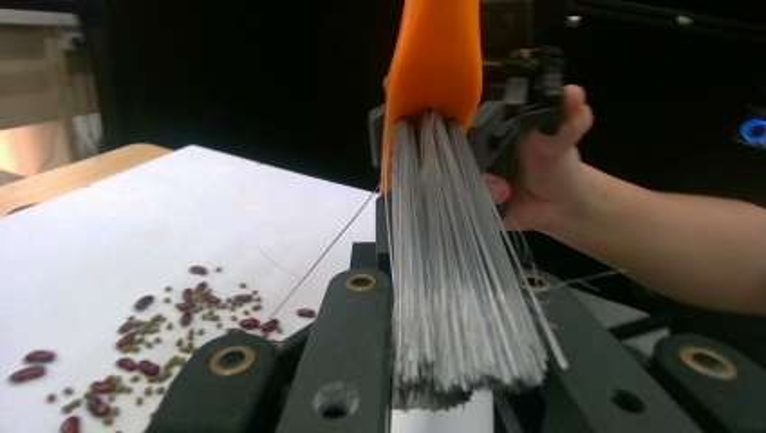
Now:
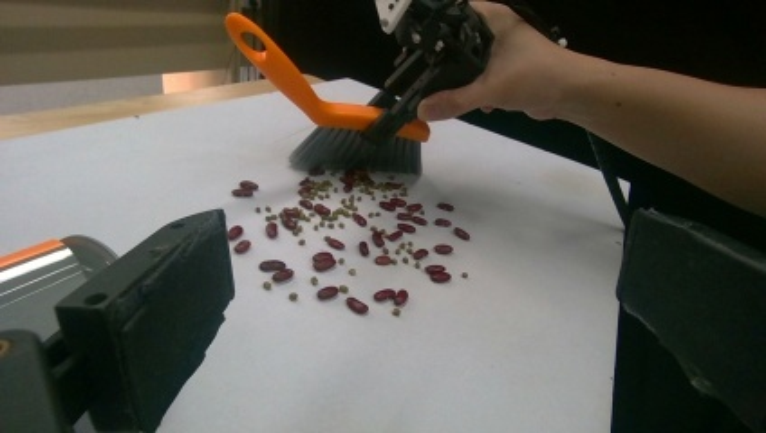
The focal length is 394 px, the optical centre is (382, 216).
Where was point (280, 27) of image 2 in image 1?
[116, 75]
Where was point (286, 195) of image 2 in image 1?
[100, 358]
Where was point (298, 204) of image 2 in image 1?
[115, 368]
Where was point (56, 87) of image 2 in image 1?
out of view
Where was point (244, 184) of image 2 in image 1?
[33, 358]
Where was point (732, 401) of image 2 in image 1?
on the gripper
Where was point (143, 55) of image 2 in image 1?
out of view
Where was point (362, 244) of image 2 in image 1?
hidden
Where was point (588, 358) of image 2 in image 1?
out of view
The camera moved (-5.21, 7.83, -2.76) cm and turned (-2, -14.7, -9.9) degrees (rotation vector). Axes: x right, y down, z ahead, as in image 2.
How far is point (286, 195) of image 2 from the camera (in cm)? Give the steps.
Match in image 1: (100, 358)
Lens distortion: small
With the camera's turn undone = (100, 358) rotated by (2, 14.7, 9.9) degrees = (218, 290)
Parallax in y = 290 − 195 = 95 px
Pixels from centre = 290 − 216 = 74 px
Depth = (focal length × move down − pixels from centre × move ahead) / parallax = (394 × 7.83 − 74 × (-2.76)) / 95 = (3085.02 − (-204.24)) / 95 = 3289.26 / 95 = 34.6 cm
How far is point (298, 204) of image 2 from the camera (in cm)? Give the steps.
Match in image 1: (115, 368)
Lens distortion: small
With the camera's turn undone = (115, 368) rotated by (2, 14.7, 9.9) degrees = (227, 301)
Parallax in y = 301 − 204 = 97 px
Pixels from centre = 301 − 216 = 85 px
Depth = (focal length × move down − pixels from centre × move ahead) / parallax = (394 × 7.83 − 85 × (-2.76)) / 97 = (3085.02 − (-234.6)) / 97 = 3319.62 / 97 = 34.2 cm
